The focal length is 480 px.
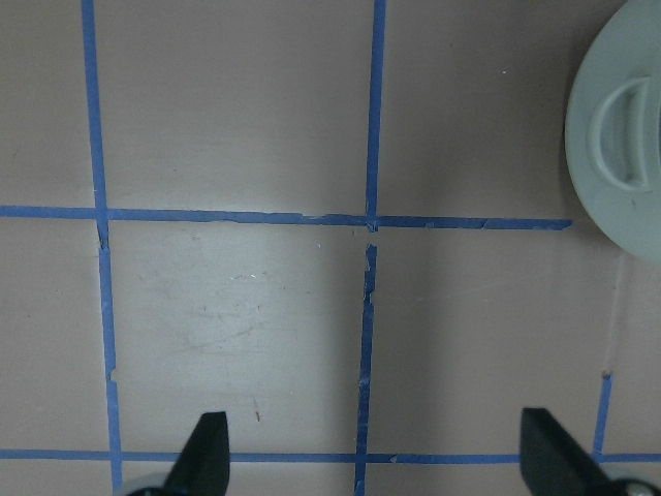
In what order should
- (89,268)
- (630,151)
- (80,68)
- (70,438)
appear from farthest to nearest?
(70,438) → (89,268) → (80,68) → (630,151)

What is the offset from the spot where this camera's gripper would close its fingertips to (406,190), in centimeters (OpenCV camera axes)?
(5.2, -11.0, 26.5)

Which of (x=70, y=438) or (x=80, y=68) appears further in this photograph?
(x=70, y=438)

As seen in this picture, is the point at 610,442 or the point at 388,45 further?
the point at 610,442

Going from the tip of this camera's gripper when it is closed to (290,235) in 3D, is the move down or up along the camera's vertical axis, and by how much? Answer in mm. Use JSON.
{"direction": "up", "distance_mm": 71}

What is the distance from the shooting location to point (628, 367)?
46.6cm

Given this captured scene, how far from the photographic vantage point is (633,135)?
0.354 m

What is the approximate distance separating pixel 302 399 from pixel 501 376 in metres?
0.194

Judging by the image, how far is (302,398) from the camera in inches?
18.11

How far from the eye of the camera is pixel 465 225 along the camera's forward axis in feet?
1.419

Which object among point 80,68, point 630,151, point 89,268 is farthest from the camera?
point 89,268

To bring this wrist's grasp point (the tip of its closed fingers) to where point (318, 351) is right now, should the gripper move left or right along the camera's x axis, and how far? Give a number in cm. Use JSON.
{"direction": "left", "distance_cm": 2.6}

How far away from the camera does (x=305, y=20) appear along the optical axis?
39.5 centimetres

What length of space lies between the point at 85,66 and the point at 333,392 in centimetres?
36.0

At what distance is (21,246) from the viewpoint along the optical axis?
423 millimetres

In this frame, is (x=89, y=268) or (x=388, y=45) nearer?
(x=388, y=45)

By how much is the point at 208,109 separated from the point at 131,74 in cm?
6.8

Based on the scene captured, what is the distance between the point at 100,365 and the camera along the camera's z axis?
0.447m

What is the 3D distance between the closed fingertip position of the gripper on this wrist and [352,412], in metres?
0.321

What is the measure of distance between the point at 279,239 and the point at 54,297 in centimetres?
21.1

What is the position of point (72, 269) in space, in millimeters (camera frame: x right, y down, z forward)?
(-233, 17, 429)

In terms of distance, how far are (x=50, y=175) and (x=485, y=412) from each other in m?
0.457

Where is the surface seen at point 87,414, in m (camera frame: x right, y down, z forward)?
(-0.235, 0.157, 0.456)

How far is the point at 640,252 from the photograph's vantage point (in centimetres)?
39.5

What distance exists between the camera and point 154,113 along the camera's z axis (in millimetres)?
405

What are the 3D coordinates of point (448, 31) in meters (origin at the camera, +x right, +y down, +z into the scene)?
(0.096, -0.183, 0.400)

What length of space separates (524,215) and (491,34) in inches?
6.22
